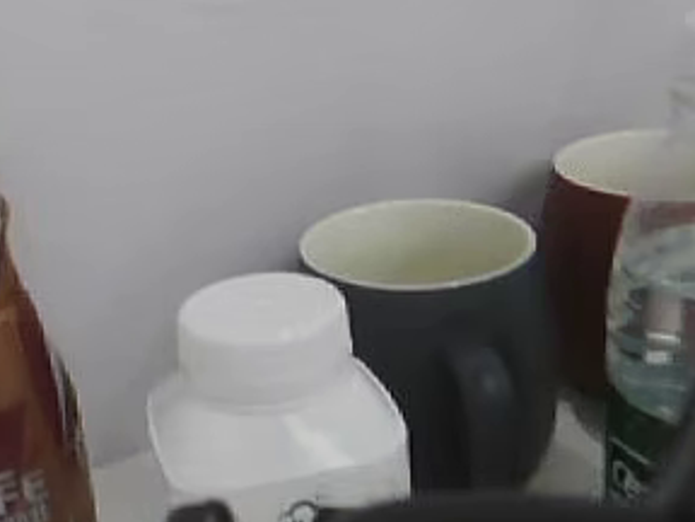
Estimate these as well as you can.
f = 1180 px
Query: Compute the depth of pixel (x=143, y=126) in camera coordinates. (in centimeters)
Result: 40.4 cm.
Query: hey which is further back, pixel (x=244, y=344) or pixel (x=6, y=283)
Result: Pixel (x=6, y=283).
Query: What is the direct line distance between pixel (x=503, y=431) and pixel (x=237, y=339) in centimeters?
Result: 11.5 cm.
